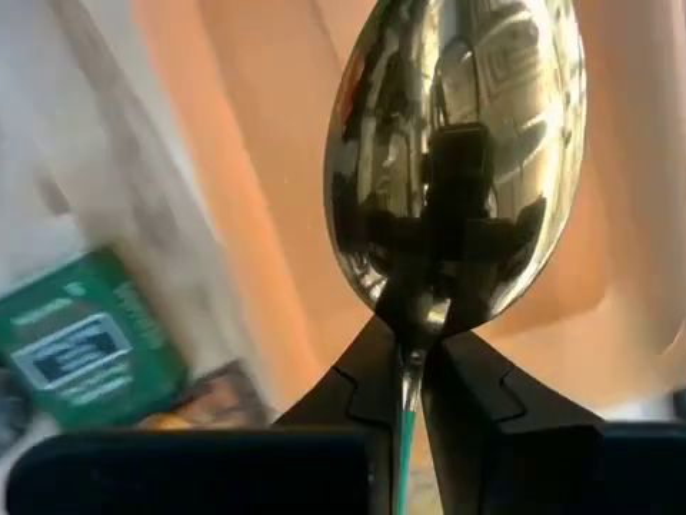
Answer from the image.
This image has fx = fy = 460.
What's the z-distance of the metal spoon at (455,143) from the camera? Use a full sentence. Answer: The z-distance from the camera to the metal spoon at (455,143) is 3.0 in.
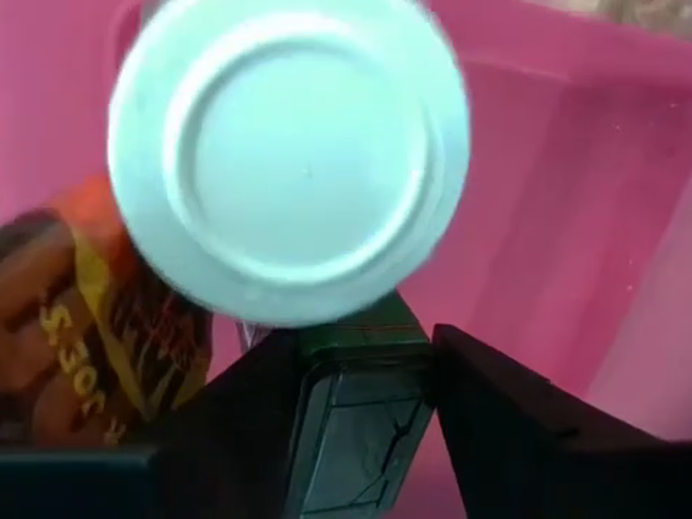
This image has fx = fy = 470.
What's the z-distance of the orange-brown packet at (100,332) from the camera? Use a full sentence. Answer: The z-distance from the camera to the orange-brown packet at (100,332) is 2.9 in.
